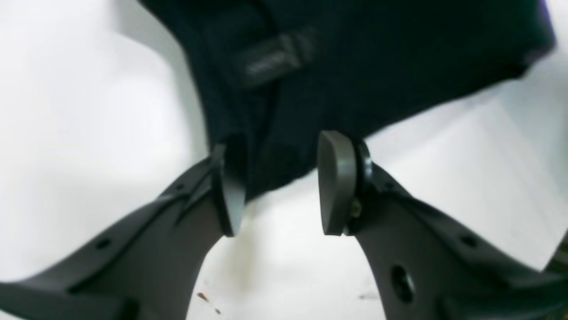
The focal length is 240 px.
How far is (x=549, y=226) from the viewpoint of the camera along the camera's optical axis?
0.17 metres

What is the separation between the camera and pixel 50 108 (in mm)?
190

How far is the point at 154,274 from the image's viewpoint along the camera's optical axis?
0.208ft

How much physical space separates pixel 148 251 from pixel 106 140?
16.8 cm

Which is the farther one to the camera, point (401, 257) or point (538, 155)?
point (538, 155)

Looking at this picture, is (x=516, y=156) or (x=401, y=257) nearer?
(x=401, y=257)

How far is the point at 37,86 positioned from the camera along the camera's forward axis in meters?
0.19

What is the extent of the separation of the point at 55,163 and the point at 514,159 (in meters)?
0.35

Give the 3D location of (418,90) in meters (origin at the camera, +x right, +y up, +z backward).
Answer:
(0.095, 0.053, -0.176)

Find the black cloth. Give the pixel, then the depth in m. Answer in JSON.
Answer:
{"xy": [355, 53], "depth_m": 0.177}

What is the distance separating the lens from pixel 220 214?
0.10 meters

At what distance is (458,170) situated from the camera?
0.18 meters

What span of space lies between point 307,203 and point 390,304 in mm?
103

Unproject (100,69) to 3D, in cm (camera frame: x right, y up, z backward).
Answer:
(-14.5, 7.2, -18.4)

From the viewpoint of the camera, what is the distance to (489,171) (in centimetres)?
17.5

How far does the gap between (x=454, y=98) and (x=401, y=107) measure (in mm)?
37

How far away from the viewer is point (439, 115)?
0.18 m
